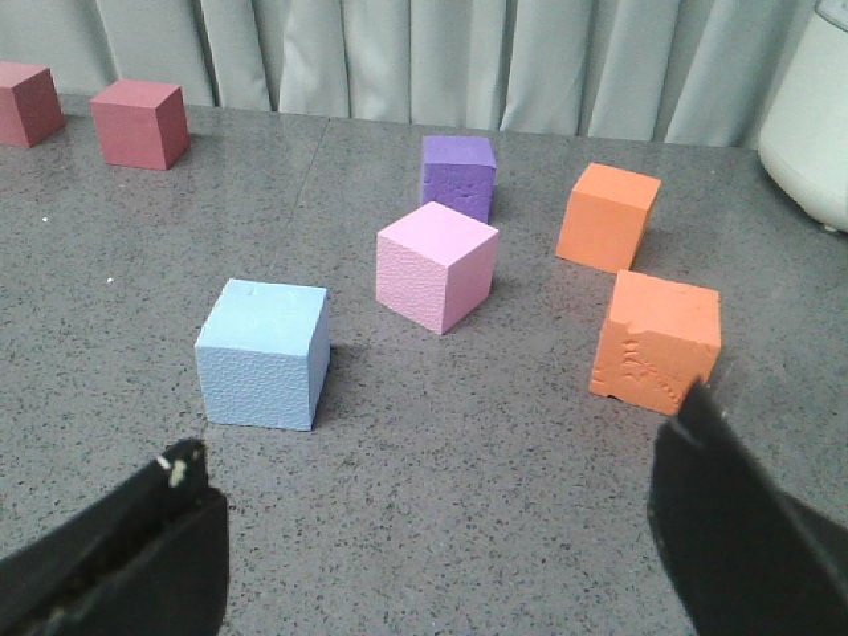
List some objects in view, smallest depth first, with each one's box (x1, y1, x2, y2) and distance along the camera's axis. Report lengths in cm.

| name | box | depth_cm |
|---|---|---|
| light blue cube | [195, 278, 330, 431] | 34.3 |
| orange cube | [590, 270, 721, 415] | 37.6 |
| pink cube | [376, 201, 500, 334] | 42.1 |
| orange cube | [556, 163, 661, 273] | 50.3 |
| purple cube | [420, 136, 496, 223] | 54.0 |
| pink cube | [90, 80, 189, 170] | 58.4 |
| white rounded object | [758, 0, 848, 232] | 58.6 |
| pink cube | [0, 61, 65, 148] | 61.9 |

